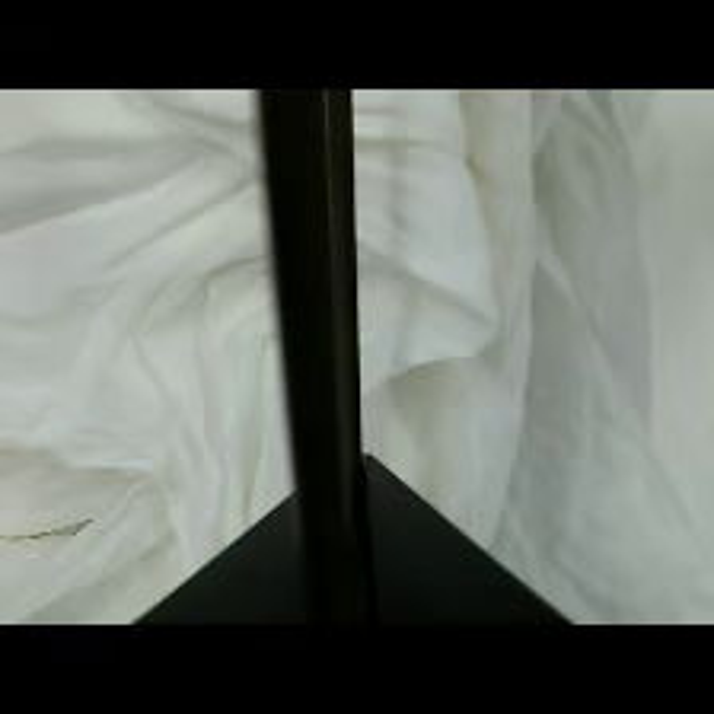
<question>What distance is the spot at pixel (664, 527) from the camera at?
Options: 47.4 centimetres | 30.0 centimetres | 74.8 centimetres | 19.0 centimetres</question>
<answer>30.0 centimetres</answer>
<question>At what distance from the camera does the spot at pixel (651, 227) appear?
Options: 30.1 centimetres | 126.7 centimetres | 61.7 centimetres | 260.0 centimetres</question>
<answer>30.1 centimetres</answer>
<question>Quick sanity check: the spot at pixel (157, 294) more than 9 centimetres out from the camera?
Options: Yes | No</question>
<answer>Yes</answer>
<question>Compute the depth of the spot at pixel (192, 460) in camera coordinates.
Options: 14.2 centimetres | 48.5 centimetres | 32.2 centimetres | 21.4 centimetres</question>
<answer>21.4 centimetres</answer>
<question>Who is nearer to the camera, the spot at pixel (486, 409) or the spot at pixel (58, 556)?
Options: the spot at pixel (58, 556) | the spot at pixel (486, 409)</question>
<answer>the spot at pixel (58, 556)</answer>
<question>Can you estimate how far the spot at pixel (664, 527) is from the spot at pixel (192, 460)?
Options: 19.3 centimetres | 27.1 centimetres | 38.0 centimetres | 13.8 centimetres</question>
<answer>19.3 centimetres</answer>
